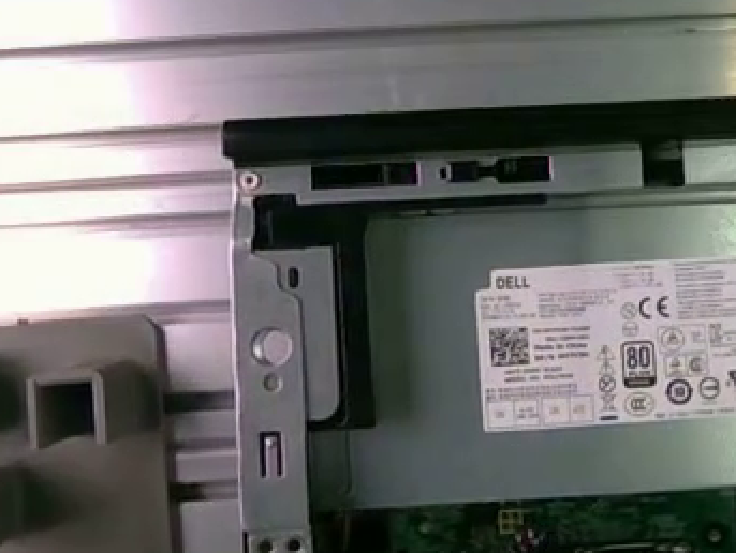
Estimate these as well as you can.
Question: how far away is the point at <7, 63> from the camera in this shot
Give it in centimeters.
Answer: 39.6

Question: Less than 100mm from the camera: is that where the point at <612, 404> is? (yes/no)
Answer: no

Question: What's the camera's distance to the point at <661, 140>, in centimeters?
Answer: 21.0

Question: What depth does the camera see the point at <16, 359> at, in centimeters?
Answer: 38.9

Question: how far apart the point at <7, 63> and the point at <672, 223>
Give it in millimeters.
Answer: 312

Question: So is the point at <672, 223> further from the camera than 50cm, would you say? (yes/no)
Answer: no

